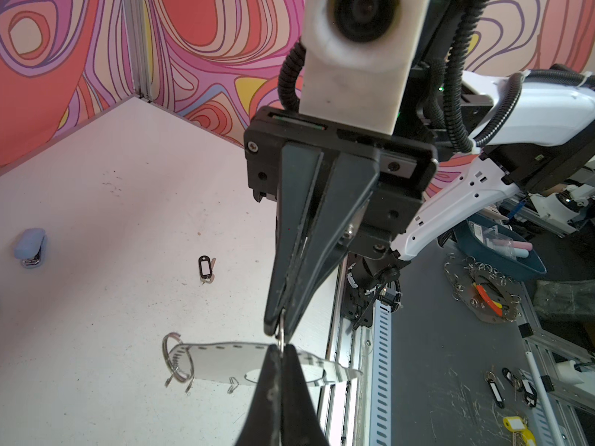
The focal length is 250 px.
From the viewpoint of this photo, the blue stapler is 40 centimetres away.
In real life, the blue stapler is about 6 centimetres long.
